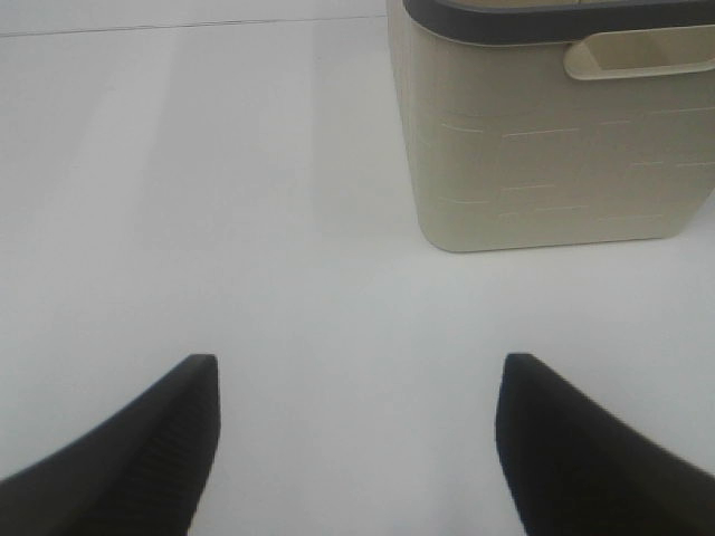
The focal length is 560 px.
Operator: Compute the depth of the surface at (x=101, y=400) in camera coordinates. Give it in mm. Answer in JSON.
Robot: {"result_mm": 384}
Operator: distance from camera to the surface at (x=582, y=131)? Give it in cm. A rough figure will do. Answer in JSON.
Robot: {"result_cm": 35}
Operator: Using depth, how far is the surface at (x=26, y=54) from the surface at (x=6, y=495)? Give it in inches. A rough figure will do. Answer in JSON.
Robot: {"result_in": 30}
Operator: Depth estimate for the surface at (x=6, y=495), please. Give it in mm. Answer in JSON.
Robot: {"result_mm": 69}
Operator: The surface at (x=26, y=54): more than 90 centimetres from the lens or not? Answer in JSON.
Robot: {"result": false}
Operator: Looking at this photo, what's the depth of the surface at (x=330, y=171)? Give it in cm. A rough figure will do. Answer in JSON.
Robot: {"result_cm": 53}
